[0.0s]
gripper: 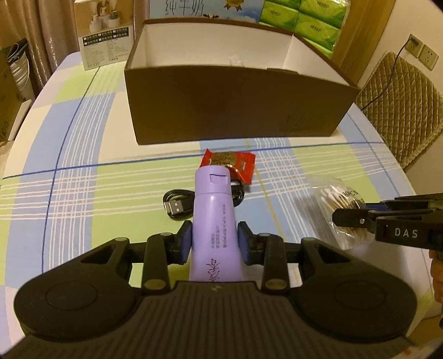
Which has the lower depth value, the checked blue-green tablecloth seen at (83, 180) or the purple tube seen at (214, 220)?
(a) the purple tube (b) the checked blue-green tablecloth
a
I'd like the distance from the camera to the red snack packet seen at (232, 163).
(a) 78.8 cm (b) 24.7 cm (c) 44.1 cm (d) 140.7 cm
b
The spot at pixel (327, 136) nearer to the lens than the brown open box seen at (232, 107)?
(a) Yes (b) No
b
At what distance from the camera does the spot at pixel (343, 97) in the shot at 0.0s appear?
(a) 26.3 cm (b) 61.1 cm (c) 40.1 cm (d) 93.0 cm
a
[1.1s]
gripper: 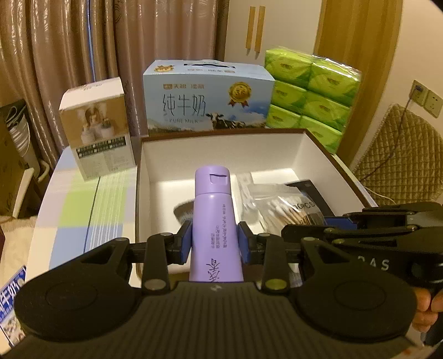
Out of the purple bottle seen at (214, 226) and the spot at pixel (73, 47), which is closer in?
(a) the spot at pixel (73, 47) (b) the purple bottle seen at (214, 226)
b
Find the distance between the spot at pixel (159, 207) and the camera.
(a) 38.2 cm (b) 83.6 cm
a
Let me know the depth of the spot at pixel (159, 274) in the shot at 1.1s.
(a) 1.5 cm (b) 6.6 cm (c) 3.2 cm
b
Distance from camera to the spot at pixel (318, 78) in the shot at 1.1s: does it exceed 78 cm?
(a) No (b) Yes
a
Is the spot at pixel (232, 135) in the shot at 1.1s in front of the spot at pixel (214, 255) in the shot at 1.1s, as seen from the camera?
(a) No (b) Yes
a
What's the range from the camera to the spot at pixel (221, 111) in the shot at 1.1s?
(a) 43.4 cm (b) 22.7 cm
a
